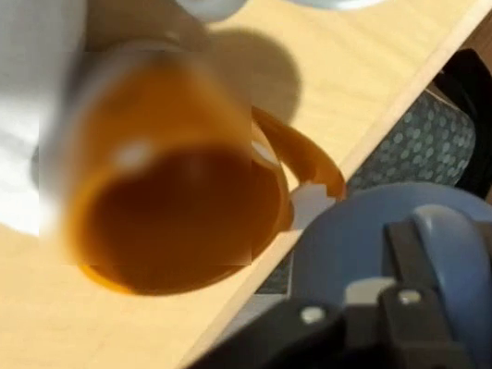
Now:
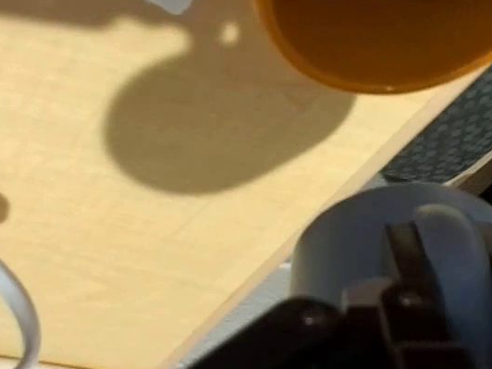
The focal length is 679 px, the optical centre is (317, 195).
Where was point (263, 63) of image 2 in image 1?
hidden
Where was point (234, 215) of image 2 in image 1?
[114, 365]
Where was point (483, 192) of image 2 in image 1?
hidden
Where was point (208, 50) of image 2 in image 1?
hidden
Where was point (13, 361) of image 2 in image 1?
out of view
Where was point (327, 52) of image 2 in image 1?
[133, 274]
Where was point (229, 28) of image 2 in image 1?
hidden
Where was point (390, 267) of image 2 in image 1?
on the gripper
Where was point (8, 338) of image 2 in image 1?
out of view
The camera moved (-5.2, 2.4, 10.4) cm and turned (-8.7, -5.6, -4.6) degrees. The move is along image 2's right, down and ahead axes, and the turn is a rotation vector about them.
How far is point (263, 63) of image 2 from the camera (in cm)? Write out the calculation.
In image 1: hidden, so can't triangulate
Depth by eye ≈ 30.2 cm
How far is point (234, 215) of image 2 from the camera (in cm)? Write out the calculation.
In image 1: (114, 365)
Lens distortion: small
Corrected for the turn = (114, 365) rotated by (8.7, 5.6, 4.6) degrees = (180, 243)
Shift in x = 180 - 234 = -54 px
Pixels from centre = 180 - 317 = -137 px
Depth = (focal length × move right - pixels from centre × move ahead) / shift = (679 × (-5.2) - (-137) × 10.4) / (-54) = (-3530.8 - (-1424.8)) / (-54) = -2106 / (-54) = 39.0 cm
